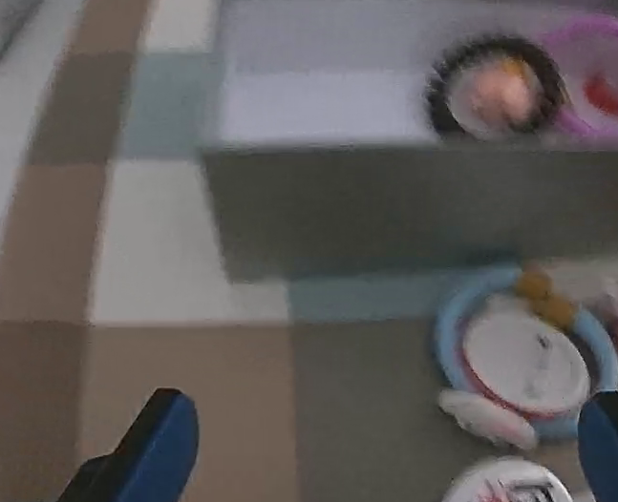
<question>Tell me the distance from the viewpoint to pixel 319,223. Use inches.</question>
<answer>6.3 in</answer>
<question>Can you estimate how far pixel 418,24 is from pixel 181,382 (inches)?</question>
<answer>6.2 in</answer>
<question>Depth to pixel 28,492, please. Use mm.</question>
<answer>149 mm</answer>
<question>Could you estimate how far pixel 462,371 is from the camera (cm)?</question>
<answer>16.2 cm</answer>
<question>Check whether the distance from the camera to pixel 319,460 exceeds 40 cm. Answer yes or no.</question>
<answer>No</answer>
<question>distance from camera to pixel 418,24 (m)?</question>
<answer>0.215 m</answer>
